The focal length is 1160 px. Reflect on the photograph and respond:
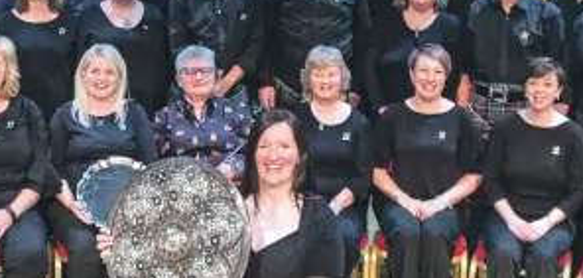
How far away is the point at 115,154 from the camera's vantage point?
4.35m

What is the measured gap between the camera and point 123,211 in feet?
10.6

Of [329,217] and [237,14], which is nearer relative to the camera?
[329,217]

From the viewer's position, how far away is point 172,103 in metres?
4.56

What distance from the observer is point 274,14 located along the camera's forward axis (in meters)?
5.05

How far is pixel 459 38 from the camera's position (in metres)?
4.93

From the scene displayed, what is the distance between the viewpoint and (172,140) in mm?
4478

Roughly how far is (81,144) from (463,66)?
166cm

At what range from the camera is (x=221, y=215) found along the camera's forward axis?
3.14 metres

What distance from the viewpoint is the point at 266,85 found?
5.12 m

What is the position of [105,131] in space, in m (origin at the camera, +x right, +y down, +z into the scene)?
(-0.70, -0.03, 4.35)

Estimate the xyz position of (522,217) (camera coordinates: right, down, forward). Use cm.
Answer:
(88, 30, 447)

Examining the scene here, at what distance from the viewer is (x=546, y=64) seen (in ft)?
14.3

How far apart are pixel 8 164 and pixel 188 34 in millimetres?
1110

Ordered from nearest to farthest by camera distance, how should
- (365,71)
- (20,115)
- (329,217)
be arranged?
(329,217)
(20,115)
(365,71)

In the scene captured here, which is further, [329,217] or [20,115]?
[20,115]

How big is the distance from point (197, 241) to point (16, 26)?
192 centimetres

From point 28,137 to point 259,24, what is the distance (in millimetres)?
1211

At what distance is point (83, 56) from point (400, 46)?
1.39 metres

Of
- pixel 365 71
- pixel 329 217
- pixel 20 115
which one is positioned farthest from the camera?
pixel 365 71

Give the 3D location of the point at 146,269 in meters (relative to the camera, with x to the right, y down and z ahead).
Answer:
(-0.40, 0.36, 3.20)

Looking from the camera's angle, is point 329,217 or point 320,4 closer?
point 329,217

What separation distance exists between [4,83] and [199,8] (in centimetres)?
107
